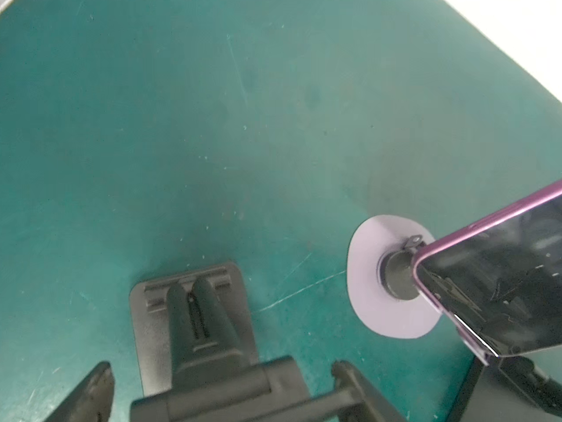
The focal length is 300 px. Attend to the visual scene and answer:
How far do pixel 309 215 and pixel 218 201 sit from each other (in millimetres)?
68

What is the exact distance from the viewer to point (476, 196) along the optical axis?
28.6 cm

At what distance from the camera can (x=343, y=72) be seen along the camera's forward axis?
0.844ft

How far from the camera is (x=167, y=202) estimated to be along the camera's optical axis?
0.186 m

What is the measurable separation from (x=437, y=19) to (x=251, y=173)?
23.4cm

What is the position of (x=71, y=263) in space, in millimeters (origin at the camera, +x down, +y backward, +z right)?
(30, -157, -127)

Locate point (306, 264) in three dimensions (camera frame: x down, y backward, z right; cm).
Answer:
(3.5, -21.6, 1.6)

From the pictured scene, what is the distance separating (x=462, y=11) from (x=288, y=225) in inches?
10.76

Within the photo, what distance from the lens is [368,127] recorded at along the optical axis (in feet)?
0.843

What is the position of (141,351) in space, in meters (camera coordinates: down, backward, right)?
(0.076, -0.158, -0.081)

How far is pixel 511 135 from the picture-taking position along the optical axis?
31.4cm

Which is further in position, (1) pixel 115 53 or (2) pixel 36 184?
(1) pixel 115 53

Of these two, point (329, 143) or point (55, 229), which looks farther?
point (329, 143)

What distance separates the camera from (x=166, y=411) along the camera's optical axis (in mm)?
70

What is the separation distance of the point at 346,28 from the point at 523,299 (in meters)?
0.217

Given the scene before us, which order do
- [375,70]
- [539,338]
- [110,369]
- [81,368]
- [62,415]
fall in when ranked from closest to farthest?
1. [62,415]
2. [110,369]
3. [81,368]
4. [539,338]
5. [375,70]

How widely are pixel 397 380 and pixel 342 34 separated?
0.253 meters

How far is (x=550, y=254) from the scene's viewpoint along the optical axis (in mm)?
152

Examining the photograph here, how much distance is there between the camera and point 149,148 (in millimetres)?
187

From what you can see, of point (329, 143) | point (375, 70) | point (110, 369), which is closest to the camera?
point (110, 369)

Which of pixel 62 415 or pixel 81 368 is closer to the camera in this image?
pixel 62 415

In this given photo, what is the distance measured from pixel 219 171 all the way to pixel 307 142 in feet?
0.236

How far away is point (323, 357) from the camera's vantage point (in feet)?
0.686
